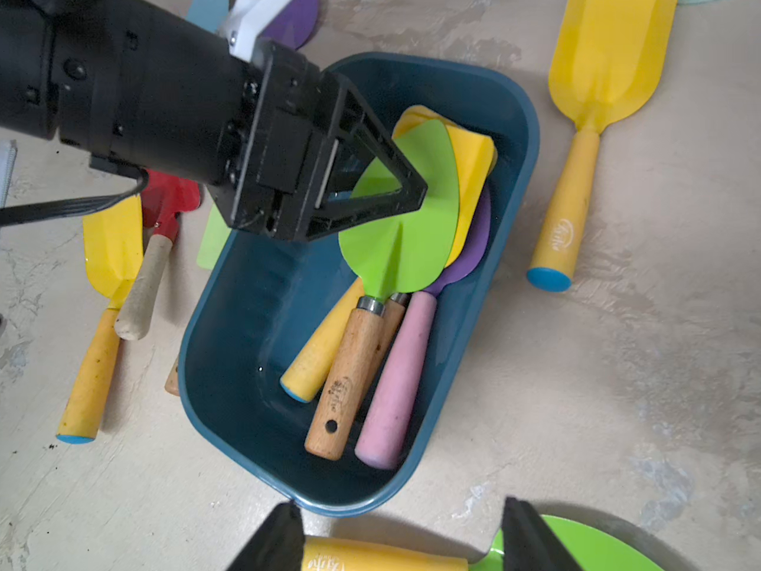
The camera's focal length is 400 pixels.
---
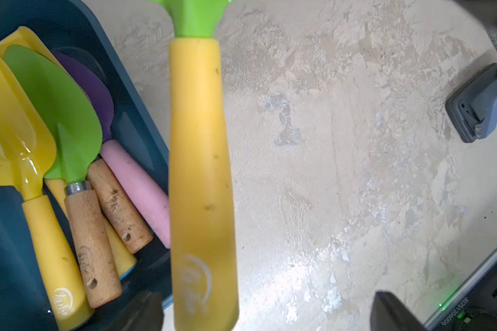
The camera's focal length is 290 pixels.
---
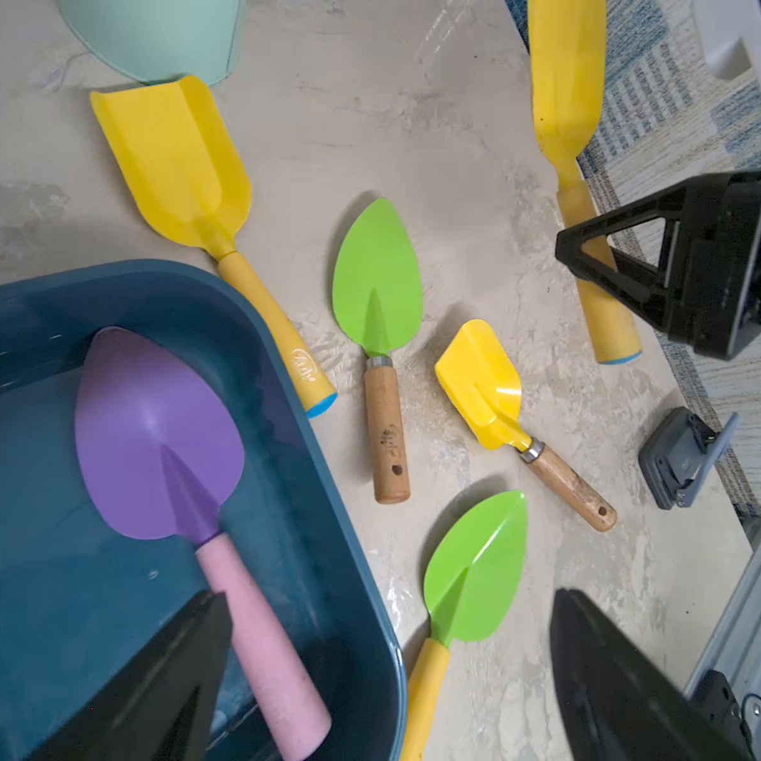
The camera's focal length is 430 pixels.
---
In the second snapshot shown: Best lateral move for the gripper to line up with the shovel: left.
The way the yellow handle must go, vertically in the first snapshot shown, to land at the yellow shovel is up.
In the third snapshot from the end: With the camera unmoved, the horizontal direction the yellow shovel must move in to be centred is left.
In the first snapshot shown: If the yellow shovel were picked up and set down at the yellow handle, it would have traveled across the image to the left.
